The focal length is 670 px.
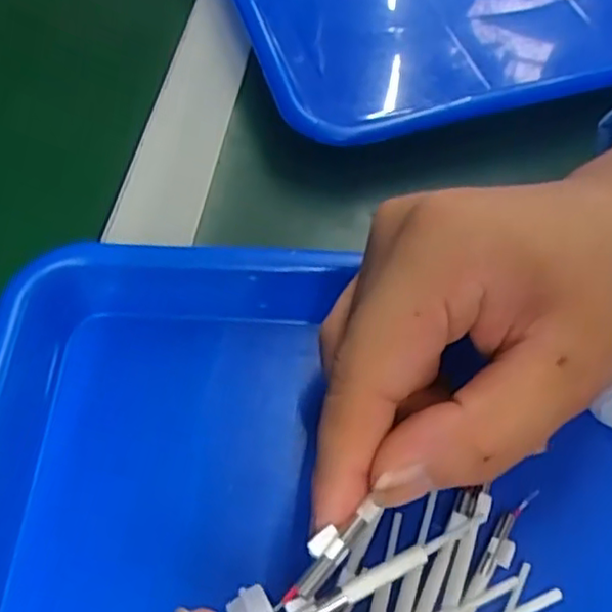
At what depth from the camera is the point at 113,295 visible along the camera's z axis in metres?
0.265

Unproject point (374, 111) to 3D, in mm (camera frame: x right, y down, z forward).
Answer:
(36, -102, 338)

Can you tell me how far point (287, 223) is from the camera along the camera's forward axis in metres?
0.308

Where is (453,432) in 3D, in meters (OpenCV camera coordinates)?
(0.037, 0.031, 0.170)

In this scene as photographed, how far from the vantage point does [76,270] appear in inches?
10.01

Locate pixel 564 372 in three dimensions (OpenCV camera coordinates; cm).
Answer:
(6.7, 1.7, 17.4)

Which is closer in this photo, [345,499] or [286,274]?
[345,499]

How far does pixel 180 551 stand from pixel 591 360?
148mm

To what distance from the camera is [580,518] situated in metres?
0.266

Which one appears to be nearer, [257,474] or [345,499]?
[345,499]

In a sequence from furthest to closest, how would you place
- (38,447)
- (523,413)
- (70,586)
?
(38,447)
(70,586)
(523,413)

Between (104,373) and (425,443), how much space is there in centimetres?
14.2

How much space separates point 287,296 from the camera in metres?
0.265

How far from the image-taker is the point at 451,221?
0.172m

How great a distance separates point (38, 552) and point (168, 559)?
4.2cm

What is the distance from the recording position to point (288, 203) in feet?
1.040

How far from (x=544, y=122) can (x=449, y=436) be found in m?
0.229

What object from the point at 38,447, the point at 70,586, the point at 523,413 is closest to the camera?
the point at 523,413

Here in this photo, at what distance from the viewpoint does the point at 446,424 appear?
171 mm

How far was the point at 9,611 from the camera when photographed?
22.3cm

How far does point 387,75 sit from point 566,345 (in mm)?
220

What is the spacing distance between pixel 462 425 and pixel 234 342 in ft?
0.399

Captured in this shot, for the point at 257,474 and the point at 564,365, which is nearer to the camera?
the point at 564,365
